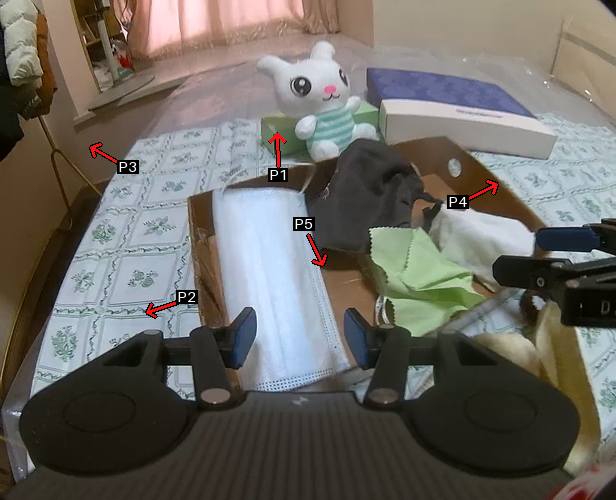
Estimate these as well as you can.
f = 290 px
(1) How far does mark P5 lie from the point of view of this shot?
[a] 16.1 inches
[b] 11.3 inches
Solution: b
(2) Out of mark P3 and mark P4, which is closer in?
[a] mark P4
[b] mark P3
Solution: a
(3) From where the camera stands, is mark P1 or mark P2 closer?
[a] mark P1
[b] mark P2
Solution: b
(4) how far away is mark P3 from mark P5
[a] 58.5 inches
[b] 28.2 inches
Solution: a
